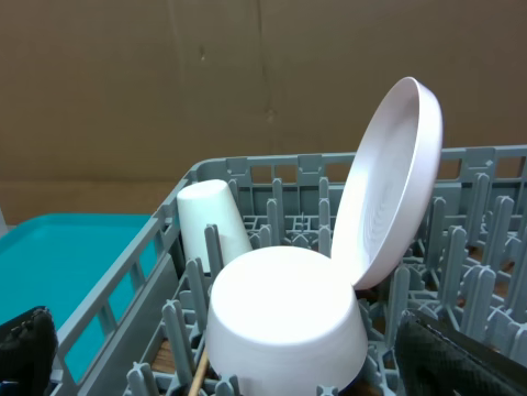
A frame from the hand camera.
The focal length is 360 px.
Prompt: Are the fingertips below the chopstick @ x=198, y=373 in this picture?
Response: No.

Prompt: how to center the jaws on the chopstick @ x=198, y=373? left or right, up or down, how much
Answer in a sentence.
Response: Shift 0.021 meters to the left and 0.163 meters down.

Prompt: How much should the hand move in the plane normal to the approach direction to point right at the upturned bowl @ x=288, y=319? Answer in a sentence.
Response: The alignment correction needed for the upturned bowl @ x=288, y=319 in the tool frame is 0.038 meters to the right and 0.086 meters down.

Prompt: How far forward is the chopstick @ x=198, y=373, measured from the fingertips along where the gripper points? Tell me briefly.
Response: 0.118 meters more.

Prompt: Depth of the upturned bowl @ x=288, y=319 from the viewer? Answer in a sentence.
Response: The camera is 0.215 meters from the upturned bowl @ x=288, y=319.

